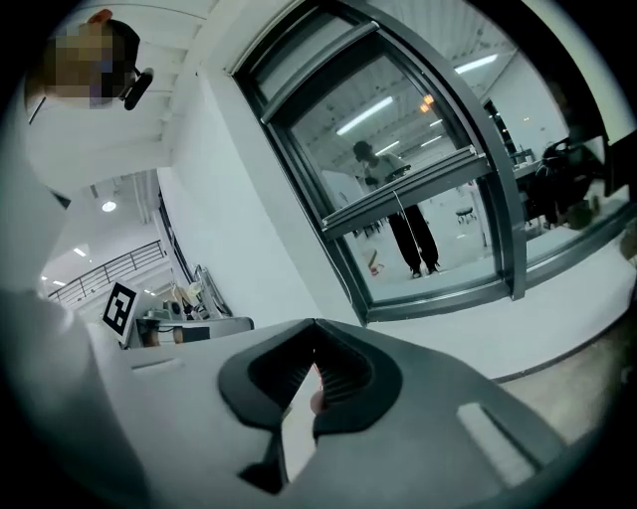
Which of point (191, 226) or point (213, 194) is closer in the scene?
point (213, 194)

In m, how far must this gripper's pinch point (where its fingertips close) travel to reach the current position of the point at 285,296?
0.686

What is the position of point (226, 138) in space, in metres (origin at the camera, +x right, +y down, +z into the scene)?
(-0.445, -0.555, 0.569)

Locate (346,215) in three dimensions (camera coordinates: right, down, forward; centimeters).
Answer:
(14.4, -17.4, 70.6)

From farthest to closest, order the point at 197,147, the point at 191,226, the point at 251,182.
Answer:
the point at 191,226
the point at 197,147
the point at 251,182

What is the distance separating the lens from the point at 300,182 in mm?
753

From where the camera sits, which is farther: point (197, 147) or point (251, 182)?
point (197, 147)

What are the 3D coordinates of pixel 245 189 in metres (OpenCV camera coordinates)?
(-0.322, -0.279, 0.613)

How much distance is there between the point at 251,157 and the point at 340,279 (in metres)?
0.800

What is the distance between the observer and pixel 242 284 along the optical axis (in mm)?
979

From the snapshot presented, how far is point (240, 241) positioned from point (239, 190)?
0.924 ft

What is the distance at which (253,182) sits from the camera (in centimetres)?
58.6

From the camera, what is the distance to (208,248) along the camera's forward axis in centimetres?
111.8

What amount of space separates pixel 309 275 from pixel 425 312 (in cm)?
66.4

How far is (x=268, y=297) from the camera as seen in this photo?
33.43 inches

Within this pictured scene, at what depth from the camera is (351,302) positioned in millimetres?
866

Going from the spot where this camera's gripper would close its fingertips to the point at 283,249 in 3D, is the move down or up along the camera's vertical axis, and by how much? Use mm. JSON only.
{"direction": "up", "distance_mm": 62}

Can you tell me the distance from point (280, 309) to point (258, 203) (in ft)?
1.944

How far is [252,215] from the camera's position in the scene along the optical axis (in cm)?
65.1

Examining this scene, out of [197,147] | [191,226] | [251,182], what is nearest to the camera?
[251,182]

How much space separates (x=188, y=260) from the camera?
1756 mm

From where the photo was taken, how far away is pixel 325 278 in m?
0.765

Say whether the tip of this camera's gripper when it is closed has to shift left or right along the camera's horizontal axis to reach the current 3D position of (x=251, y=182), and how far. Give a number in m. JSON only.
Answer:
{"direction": "left", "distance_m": 0.273}

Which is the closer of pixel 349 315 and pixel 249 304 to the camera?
pixel 349 315

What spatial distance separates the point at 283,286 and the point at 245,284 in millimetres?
396

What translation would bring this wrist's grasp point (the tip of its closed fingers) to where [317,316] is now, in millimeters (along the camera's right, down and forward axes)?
(8, 256, 568)

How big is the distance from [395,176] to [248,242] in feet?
2.561
